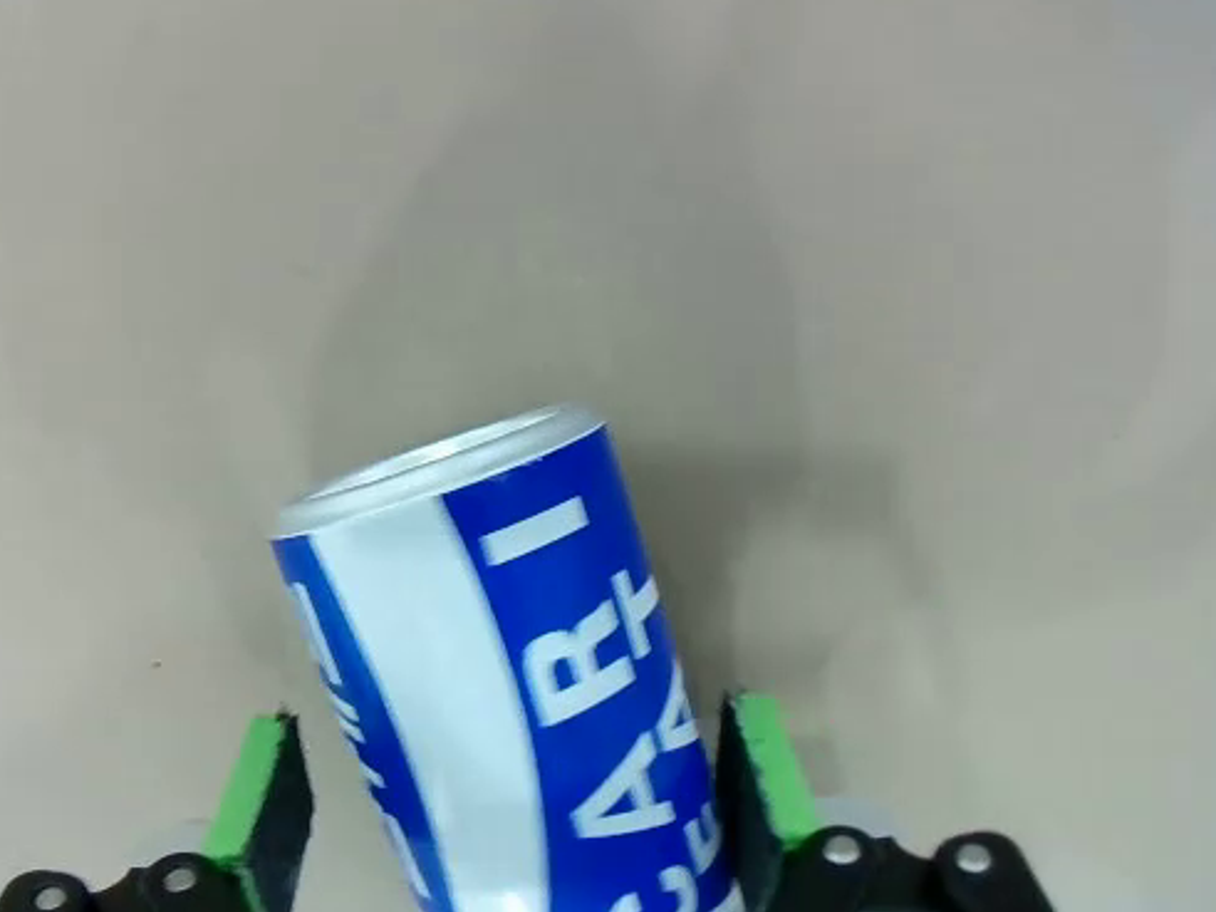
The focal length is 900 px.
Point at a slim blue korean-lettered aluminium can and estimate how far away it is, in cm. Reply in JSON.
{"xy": [469, 583], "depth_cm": 10.6}
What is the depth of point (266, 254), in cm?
15.5
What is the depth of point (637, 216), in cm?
14.6
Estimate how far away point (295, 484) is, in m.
0.160
